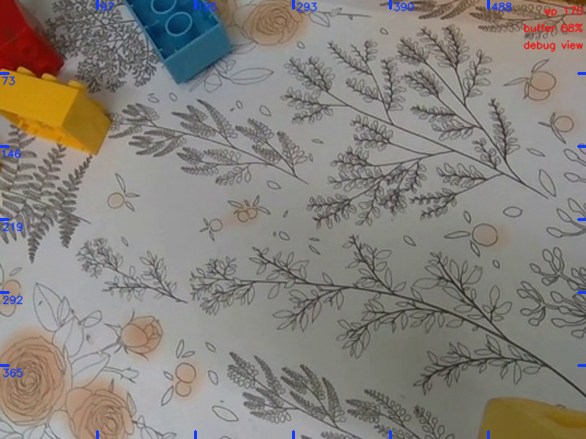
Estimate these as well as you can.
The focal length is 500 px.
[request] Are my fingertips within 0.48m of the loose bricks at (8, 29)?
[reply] Yes.
